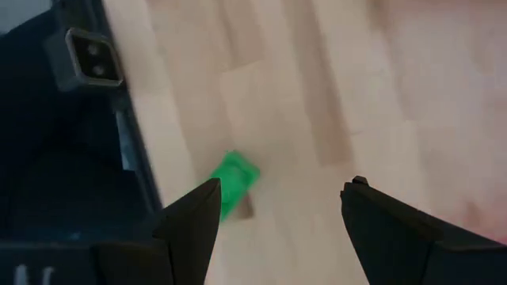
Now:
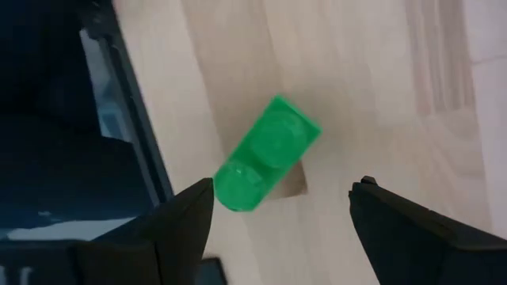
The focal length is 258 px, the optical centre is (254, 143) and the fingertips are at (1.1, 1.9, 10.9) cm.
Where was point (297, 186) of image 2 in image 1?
[247, 212]
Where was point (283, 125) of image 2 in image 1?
[236, 168]
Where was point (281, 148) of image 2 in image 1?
[235, 183]
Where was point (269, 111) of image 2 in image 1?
[226, 159]
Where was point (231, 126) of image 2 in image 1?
[202, 167]
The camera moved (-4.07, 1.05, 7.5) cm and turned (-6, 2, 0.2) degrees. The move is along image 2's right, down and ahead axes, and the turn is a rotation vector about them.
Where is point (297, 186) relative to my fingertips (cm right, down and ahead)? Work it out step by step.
Match in image 1: (247, 212)
Lens distortion: small
Without the rotation = (247, 212) rotated by (6, -2, -0.2) degrees = (238, 184)
Parallax in x = 238 - 297 = -59 px
Pixels from centre = 238 - 254 = -16 px
Depth = (focal length * move right - pixels from centre * move ahead) / parallax = (258 * (-4.07) - (-16) * 7.5) / (-59) = (-1050.06 - (-120)) / (-59) = -930.06 / (-59) = 15.8 cm
Right of the camera = (x - centre x) * depth / focal length = (297 - 254) * 15.8 / 258 = 2.6 cm
Down from the camera = (y - centre y) * depth / focal length = (186 - 143) * 15.8 / 258 = 2.6 cm
From the fingertips = (right, down, depth) - fingertips = (2.6, 2.6, 15.8) - (1.1, 1.9, 10.9) = (1.5, 0.7, 4.9) cm
Between the fingers? no
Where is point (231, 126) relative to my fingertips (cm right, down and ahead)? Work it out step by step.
Match in image 1: (202, 167)
Lens distortion: small
Without the rotation = (202, 167) rotated by (6, -2, -0.2) degrees = (193, 140)
Parallax in x = 193 - 231 = -38 px
Pixels from centre = 193 - 254 = -61 px
Depth = (focal length * move right - pixels from centre * move ahead) / parallax = (258 * (-4.07) - (-61) * 7.5) / (-38) = (-1050.06 - (-457.5)) / (-38) = -592.56 / (-38) = 15.6 cm
Right of the camera = (x - centre x) * depth / focal length = (231 - 254) * 15.6 / 258 = -1.4 cm
Down from the camera = (y - centre y) * depth / focal length = (126 - 143) * 15.6 / 258 = -1.0 cm
From the fingertips = (right, down, depth) - fingertips = (-1.4, -1.0, 15.6) - (1.1, 1.9, 10.9) = (-2.5, -2.9, 4.7) cm
Between the fingers? no
